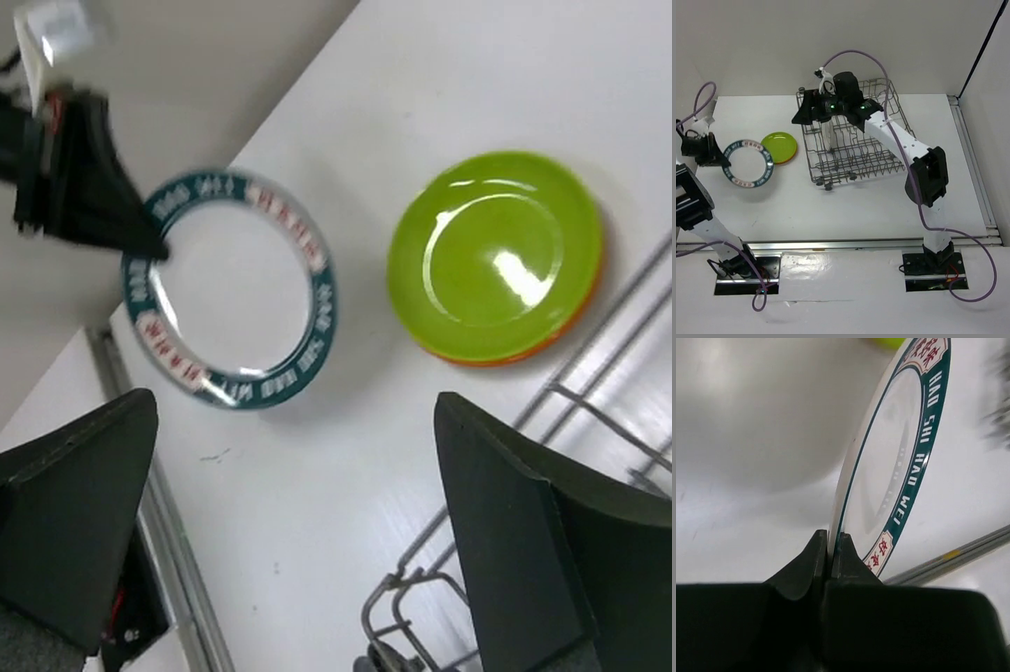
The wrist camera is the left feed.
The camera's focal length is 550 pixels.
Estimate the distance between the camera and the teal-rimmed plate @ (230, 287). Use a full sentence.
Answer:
The range from the camera to the teal-rimmed plate @ (230, 287) is 399 mm.
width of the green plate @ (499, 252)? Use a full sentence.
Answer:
The span of the green plate @ (499, 252) from edge to edge is 148 mm.
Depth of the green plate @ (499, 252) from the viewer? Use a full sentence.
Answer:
In this image, the depth of the green plate @ (499, 252) is roughly 388 mm.
